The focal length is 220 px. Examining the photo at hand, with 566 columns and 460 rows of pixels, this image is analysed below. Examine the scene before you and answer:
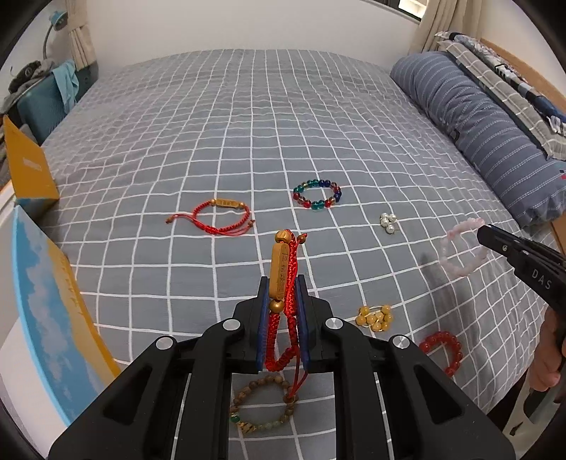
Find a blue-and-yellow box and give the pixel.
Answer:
(46, 308)

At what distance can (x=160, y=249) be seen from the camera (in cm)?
21.6

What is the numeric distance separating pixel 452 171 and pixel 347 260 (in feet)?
1.424

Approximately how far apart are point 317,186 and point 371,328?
202mm

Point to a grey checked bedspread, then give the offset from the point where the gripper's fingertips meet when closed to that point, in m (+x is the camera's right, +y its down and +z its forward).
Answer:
(248, 117), offset (-0.072, -0.284, 0.291)

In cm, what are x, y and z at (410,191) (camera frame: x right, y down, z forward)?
(22.4, -6.9, 32.4)

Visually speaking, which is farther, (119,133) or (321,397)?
(119,133)

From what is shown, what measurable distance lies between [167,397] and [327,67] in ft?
3.209

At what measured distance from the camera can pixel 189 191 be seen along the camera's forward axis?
0.272 meters

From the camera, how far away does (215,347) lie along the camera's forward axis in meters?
0.061

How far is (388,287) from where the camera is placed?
21.8 centimetres

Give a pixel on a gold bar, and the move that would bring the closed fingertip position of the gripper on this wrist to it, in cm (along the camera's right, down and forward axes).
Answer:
(281, 269), offset (0.0, -1.7, -2.6)

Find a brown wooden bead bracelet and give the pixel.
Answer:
[264,407]

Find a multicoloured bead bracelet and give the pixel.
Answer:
(317,195)

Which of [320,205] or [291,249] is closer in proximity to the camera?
[291,249]

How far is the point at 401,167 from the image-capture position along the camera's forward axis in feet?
1.212

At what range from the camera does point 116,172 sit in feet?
0.960

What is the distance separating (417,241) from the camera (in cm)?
26.1

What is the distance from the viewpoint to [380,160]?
0.374 metres

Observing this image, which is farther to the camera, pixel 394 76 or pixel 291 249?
pixel 394 76

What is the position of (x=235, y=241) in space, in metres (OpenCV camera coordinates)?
(-0.050, 0.011, 0.235)

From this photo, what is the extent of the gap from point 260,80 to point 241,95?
154 mm
